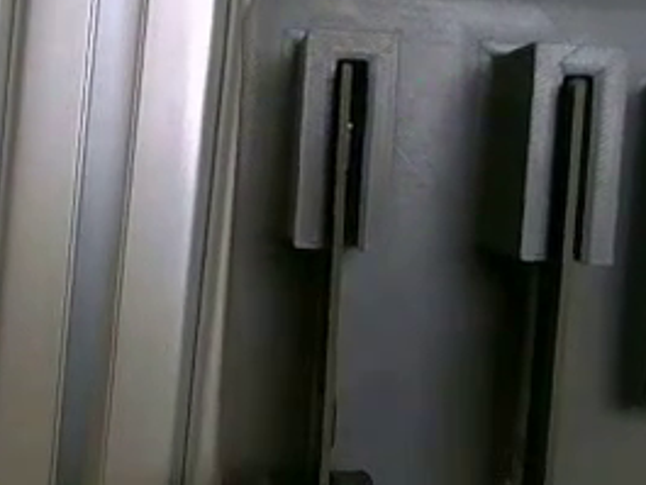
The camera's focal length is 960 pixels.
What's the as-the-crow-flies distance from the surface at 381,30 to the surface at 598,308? 6.5 centimetres
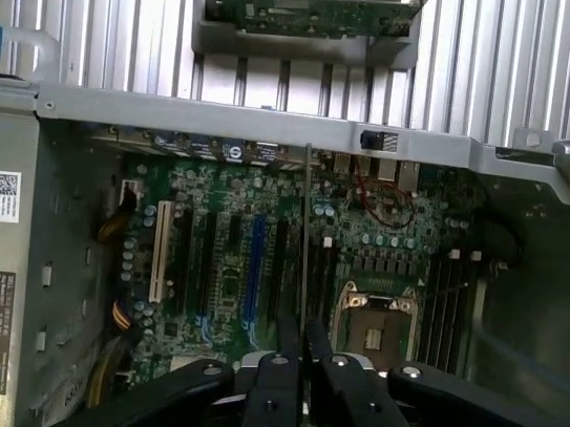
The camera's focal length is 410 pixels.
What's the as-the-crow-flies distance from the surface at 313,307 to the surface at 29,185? 25.0 centimetres
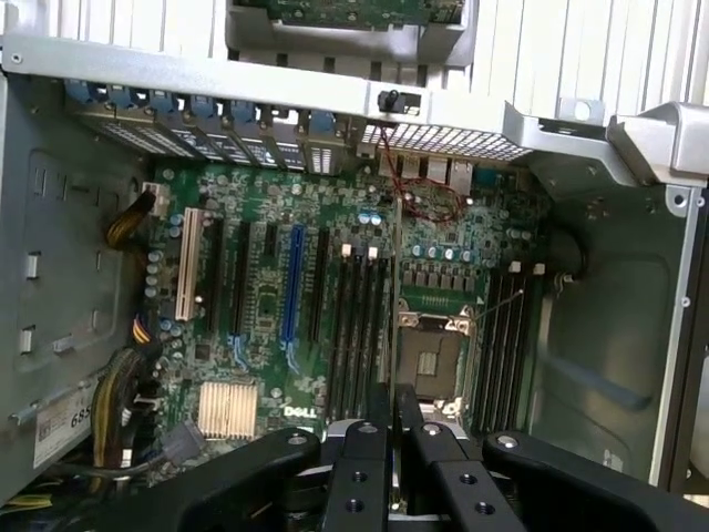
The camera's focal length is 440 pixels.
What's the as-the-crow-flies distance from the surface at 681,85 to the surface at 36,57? 47.8 centimetres
